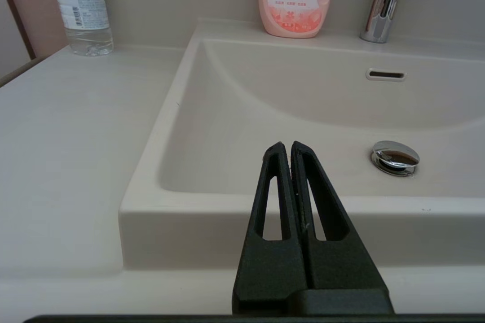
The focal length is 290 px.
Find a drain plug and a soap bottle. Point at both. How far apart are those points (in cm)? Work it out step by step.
Drain plug: pixel (394, 157), depth ≈ 43.0 cm
Soap bottle: pixel (292, 18), depth ≈ 45.8 cm
Gap across the image ≈ 26.5 cm
Depth gap = 45.8 − 43.0 = 2.8 cm
Straight-line distance = √(gap across the image² + depth gap²) = √(26.5² + 2.8²) = 26.6 cm
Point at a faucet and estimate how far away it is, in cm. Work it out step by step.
Location: (374, 34)
Edge pixels: (368, 16), (390, 23)
Span in the image = √((390 − 368)² + (23 − 16)²) = 23 px
True span ≈ 4.0 cm
Depth = focal length × true span ÷ span in the image = 290 × 4.0 ÷ 23 = 50.4 cm
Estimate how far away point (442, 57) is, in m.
0.475
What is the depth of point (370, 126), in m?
0.504
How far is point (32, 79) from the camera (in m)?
0.395
